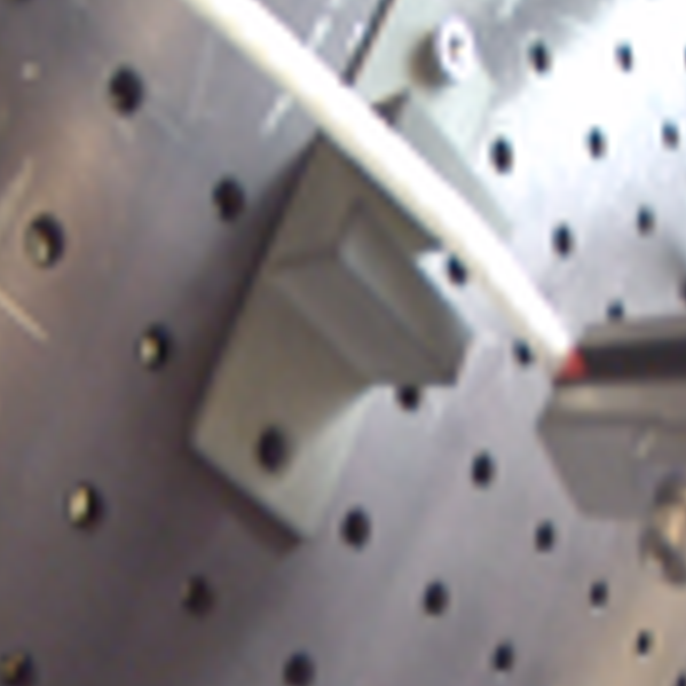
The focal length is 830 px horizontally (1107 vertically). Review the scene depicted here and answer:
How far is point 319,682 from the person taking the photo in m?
0.162

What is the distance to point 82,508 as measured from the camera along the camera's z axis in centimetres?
15.0

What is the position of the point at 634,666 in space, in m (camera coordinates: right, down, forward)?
(0.082, 0.068, 0.216)

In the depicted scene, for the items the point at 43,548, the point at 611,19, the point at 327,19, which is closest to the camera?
the point at 43,548

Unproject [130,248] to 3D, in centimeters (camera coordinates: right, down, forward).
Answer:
(-3.8, -1.3, 14.3)

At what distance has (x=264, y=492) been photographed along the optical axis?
0.153 metres

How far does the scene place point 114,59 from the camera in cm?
14.2

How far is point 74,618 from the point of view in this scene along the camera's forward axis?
13.6cm

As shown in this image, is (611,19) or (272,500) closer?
(272,500)

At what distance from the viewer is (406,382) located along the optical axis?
0.510 feet

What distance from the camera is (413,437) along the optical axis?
0.176 m

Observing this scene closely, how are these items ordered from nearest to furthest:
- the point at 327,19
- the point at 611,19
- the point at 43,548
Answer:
the point at 43,548 < the point at 327,19 < the point at 611,19

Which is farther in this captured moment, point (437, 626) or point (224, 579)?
point (437, 626)

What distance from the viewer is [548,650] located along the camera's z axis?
197 millimetres

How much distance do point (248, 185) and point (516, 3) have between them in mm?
82

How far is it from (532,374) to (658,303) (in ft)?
0.177

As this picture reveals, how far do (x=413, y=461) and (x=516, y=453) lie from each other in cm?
3.0

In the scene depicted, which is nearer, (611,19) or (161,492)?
(161,492)

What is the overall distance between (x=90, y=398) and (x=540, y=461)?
0.109 m

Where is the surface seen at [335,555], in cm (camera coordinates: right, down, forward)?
(-0.2, 3.2, 16.5)

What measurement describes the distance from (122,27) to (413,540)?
0.098 meters

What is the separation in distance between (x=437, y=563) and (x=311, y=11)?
0.092 m

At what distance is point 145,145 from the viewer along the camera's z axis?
145 mm
